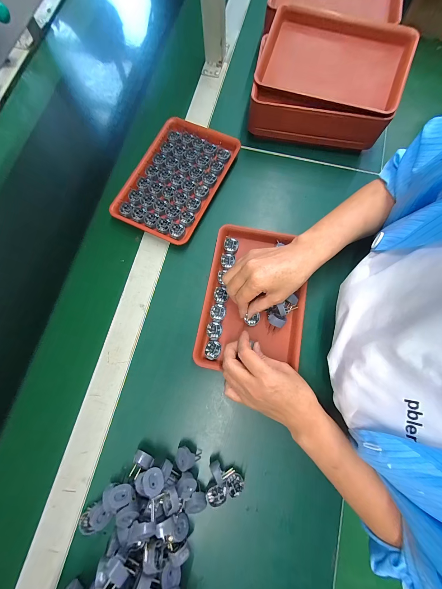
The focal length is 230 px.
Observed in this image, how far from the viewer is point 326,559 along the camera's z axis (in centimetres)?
30.9

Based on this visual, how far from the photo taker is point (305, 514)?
32.2 centimetres

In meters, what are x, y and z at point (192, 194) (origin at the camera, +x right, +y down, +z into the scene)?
(-0.053, -0.183, 0.420)

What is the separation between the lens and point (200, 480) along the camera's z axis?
1.087 ft

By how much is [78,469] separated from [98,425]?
2.35 inches

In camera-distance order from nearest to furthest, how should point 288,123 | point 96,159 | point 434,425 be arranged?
point 434,425, point 288,123, point 96,159

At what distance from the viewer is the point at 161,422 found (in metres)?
0.35

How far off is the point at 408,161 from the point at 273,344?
30.3 centimetres

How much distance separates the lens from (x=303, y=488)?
1.079ft

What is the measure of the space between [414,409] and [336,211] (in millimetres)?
257

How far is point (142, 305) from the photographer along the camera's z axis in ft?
1.27

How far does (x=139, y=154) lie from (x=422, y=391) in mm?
1272

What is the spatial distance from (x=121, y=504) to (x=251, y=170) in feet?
1.82

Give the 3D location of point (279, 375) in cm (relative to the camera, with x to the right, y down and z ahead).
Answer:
(7.2, 10.1, 28.7)

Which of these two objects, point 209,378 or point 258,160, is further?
point 258,160

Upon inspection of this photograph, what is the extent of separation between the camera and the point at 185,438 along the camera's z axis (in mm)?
344

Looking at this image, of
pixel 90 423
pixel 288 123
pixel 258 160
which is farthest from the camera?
pixel 258 160

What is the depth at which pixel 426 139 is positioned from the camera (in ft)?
0.82

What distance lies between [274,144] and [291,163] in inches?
1.90

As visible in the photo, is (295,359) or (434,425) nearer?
(434,425)

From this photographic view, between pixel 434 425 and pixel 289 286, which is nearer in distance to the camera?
pixel 434 425

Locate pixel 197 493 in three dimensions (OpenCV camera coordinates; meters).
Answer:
(-0.031, 0.268, 0.311)

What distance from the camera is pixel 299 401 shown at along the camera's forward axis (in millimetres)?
283
